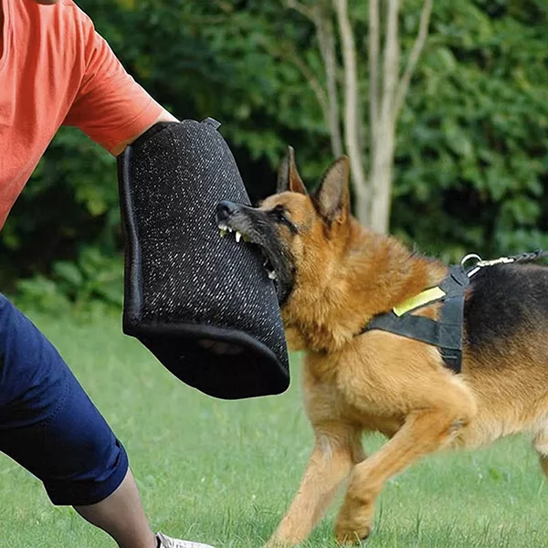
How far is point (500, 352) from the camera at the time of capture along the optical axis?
8.94m

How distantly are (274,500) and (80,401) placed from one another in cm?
362

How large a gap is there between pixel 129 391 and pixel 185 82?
32.6 feet

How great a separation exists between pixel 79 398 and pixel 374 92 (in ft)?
57.9

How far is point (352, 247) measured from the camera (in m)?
9.14

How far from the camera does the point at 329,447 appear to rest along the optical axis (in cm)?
901

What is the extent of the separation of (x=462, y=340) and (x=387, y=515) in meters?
1.09

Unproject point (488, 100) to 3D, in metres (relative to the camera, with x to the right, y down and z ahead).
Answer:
(2.42, -1.97, 24.91)

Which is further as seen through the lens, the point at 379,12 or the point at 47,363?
the point at 379,12

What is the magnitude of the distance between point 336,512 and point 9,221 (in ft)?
53.9

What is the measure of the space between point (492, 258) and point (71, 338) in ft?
23.2

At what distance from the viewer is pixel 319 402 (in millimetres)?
8907

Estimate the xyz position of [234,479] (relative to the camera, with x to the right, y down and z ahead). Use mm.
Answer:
(-192, 990, 10635)

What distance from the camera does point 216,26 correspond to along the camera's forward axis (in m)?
24.7

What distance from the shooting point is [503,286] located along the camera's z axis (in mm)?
9112

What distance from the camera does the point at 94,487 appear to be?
21.4ft

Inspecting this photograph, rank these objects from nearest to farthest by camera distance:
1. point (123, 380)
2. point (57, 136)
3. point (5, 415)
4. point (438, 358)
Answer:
1. point (5, 415)
2. point (438, 358)
3. point (123, 380)
4. point (57, 136)

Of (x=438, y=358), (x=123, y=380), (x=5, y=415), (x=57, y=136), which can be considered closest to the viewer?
(x=5, y=415)

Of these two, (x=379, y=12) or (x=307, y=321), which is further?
(x=379, y=12)

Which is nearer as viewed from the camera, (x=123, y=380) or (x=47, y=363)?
(x=47, y=363)

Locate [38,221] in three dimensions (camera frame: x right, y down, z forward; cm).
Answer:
(-275, -61, 2575)

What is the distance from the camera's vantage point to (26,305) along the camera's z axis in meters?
23.9

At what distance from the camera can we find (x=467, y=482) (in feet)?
36.0
